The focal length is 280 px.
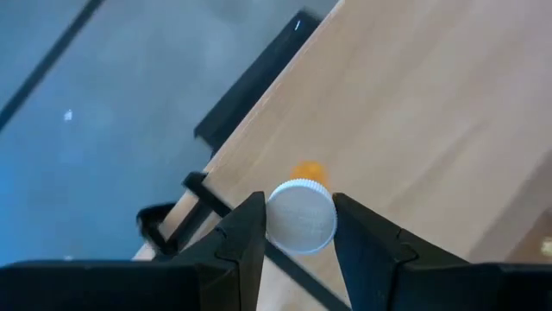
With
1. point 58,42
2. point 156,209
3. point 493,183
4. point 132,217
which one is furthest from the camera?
point 58,42

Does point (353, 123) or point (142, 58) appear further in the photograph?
point (142, 58)

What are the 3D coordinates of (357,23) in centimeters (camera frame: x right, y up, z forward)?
(6.6, 11.2, 23.2)

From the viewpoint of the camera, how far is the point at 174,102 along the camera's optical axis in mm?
1279

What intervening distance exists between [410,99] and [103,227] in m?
1.435

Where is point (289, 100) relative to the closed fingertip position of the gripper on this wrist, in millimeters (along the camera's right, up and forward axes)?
(-1, 67, 124)

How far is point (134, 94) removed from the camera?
1.308 metres

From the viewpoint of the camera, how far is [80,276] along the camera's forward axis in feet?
0.111

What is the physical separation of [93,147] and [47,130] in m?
0.285

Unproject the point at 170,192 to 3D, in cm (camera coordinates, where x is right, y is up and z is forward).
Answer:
(-47.9, -15.2, 124.2)

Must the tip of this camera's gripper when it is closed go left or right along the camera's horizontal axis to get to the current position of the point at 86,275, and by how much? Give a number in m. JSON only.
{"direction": "left", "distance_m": 0.033}

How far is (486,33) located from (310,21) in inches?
23.77

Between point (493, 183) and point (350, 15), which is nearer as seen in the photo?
point (493, 183)

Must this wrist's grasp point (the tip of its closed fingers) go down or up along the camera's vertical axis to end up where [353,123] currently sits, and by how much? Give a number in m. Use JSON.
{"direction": "up", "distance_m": 0.047}

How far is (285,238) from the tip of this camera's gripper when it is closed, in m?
0.016

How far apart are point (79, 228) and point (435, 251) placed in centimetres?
158.6

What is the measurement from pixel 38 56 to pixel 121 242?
1.072m

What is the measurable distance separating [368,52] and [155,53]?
1.327 meters

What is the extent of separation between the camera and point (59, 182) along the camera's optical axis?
4.349 feet

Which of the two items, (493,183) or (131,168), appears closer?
(493,183)

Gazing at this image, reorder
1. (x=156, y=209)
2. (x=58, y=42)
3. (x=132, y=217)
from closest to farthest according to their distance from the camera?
(x=156, y=209), (x=132, y=217), (x=58, y=42)

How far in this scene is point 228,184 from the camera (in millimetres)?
235

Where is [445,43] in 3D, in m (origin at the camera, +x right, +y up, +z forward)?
(0.135, 0.092, 0.222)

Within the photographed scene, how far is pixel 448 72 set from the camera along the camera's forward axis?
22.0 cm

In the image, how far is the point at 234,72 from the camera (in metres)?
1.249

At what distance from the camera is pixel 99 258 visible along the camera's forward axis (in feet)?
4.123

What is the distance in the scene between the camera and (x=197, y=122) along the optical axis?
4.110 ft
